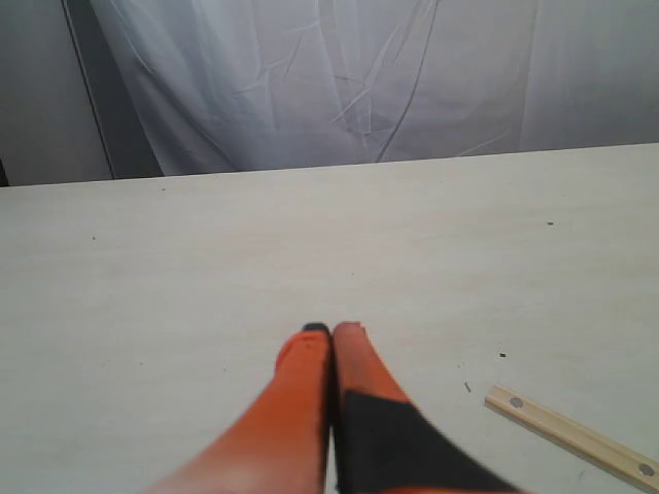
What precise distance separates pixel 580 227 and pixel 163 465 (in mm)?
448

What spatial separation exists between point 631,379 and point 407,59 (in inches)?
22.83

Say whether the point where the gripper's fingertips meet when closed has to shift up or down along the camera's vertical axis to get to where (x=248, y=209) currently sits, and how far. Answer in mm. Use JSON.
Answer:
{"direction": "up", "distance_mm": 50}

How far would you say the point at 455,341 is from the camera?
15.48 inches

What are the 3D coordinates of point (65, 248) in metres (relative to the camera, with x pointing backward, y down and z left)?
(-0.550, 0.026, 0.282)

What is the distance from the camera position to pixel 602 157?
0.691m

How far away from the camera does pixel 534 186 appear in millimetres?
623

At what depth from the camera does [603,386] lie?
1.142ft

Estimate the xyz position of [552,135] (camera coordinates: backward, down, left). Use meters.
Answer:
(-0.843, -0.147, -0.371)

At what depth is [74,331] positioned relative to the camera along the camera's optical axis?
42.7 centimetres

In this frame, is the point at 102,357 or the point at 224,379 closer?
the point at 224,379

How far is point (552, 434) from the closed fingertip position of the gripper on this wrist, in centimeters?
25.9

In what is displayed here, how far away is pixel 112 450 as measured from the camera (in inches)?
12.75

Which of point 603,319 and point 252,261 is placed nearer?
point 603,319

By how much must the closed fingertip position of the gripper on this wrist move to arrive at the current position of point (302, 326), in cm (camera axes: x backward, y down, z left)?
(-29.7, 5.2, 2.3)

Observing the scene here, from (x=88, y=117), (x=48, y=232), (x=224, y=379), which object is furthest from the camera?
(x=88, y=117)

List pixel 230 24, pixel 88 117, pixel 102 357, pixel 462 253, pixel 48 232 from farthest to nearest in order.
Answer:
pixel 88 117, pixel 230 24, pixel 48 232, pixel 462 253, pixel 102 357

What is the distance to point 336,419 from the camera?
10.2 cm

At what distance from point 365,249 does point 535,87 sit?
0.474 m

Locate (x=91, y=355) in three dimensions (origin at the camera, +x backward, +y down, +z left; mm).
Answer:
(-401, 103, 185)

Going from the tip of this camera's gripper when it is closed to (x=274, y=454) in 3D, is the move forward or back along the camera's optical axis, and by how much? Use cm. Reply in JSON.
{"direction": "back", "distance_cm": 5.3}

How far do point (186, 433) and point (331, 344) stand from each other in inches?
10.64

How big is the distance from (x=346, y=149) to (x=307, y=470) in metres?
0.827

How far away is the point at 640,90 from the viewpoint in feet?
2.612

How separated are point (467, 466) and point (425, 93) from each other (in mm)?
804

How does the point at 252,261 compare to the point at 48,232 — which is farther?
the point at 48,232

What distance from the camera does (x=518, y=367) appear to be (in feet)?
1.200
